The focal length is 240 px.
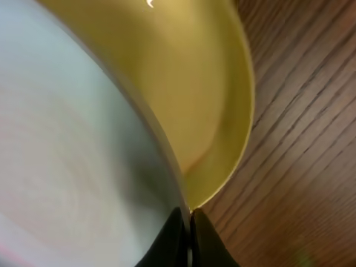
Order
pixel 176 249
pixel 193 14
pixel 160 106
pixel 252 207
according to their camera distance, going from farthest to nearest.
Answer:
pixel 252 207 > pixel 160 106 > pixel 193 14 > pixel 176 249

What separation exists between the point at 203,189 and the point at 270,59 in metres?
0.092

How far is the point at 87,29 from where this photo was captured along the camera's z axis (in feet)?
0.420

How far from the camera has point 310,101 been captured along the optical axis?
13.9 centimetres

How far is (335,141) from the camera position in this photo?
0.150 metres

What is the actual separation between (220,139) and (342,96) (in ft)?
0.253

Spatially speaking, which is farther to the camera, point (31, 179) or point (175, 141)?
point (175, 141)

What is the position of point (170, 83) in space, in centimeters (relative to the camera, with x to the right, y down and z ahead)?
(-0.4, -2.9, 13.8)

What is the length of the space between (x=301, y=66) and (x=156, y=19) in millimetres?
83

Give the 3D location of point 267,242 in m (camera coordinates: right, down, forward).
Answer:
(0.076, 0.093, 0.201)

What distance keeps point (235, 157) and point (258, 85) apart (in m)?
0.047

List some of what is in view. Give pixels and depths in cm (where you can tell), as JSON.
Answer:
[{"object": "pale plate", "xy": [42, 148]}, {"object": "yellow plate", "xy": [197, 74], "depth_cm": 13.4}]

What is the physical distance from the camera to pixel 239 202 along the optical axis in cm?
18.0

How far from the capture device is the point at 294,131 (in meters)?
0.150

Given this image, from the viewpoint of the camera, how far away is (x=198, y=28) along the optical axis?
12.3 cm

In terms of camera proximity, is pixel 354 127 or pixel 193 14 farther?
pixel 354 127

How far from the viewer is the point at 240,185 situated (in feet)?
0.566

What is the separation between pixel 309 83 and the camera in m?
0.135
